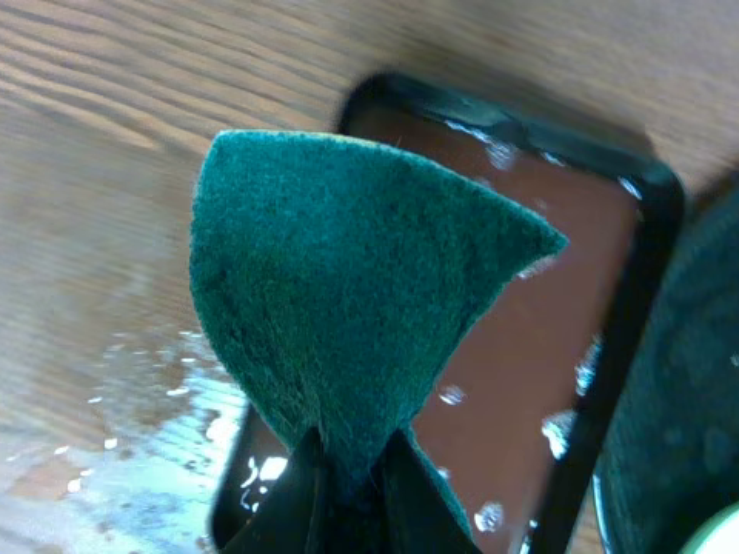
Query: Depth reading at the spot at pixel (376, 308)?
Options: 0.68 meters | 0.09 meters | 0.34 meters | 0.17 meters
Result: 0.09 meters
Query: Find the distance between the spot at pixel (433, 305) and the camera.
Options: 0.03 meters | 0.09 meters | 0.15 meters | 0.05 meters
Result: 0.09 meters
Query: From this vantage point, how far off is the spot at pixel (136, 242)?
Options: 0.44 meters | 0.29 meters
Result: 0.29 meters
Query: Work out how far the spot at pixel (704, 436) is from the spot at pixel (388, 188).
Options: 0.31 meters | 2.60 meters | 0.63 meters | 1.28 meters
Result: 0.31 meters
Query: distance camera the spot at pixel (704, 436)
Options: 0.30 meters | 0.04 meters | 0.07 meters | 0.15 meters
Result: 0.30 meters
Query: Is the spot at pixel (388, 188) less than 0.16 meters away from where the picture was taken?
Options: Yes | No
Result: Yes
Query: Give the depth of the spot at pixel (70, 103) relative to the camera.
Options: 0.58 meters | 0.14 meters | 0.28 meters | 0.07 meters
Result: 0.28 meters
